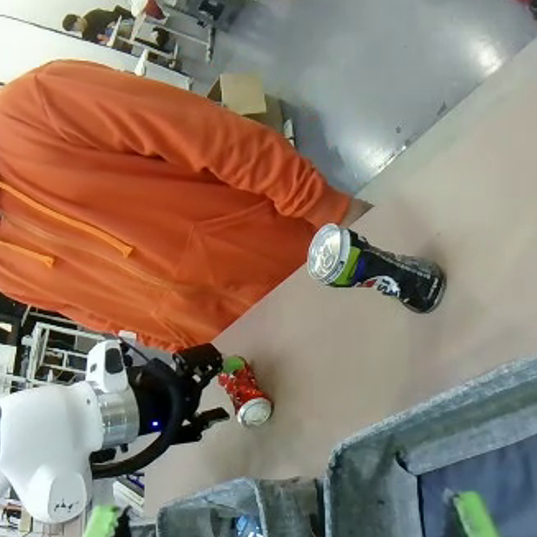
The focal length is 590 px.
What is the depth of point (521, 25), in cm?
170.4
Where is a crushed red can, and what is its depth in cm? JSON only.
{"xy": [252, 404], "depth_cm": 81.5}
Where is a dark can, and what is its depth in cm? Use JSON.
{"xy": [344, 260], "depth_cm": 51.7}
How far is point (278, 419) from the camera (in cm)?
80.5
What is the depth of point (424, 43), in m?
2.18
